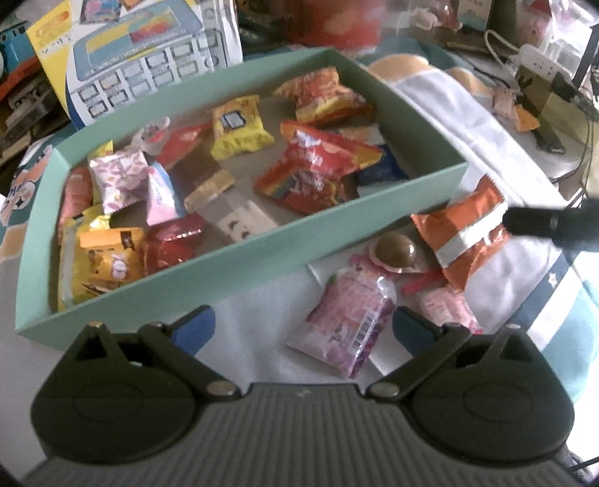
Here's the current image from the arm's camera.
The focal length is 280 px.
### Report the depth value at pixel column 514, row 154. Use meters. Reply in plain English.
The camera is 0.277 m from pixel column 514, row 154.

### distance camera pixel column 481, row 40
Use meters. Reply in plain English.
Approximately 0.529 m.

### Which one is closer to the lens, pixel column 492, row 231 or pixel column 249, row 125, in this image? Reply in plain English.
Pixel column 492, row 231 is nearer.

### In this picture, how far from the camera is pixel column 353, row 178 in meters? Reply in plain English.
Somewhere near 0.231 m.

